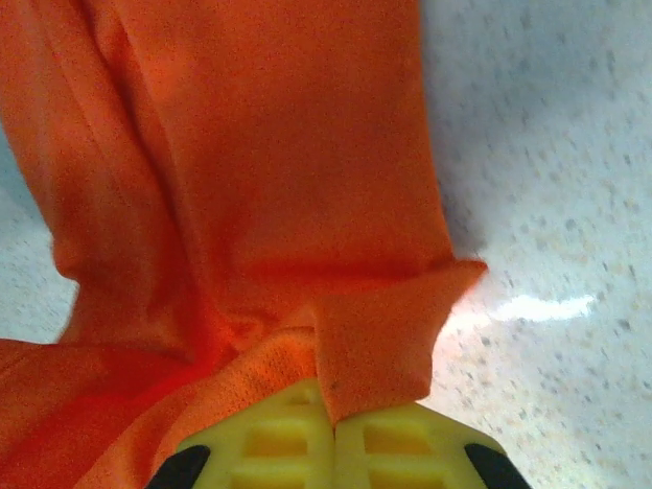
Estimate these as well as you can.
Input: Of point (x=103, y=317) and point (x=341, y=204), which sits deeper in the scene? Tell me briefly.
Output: Of point (x=103, y=317) and point (x=341, y=204), the one sitting further away is point (x=103, y=317).
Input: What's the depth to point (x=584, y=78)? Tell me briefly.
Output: In camera coordinates, point (x=584, y=78) has a depth of 13.2 cm.
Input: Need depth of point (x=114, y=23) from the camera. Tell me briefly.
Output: Point (x=114, y=23) appears at a camera distance of 18.4 cm.
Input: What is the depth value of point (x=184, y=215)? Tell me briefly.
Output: Relative to the camera, point (x=184, y=215) sits at a depth of 20.3 cm.
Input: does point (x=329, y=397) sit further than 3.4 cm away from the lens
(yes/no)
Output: Yes
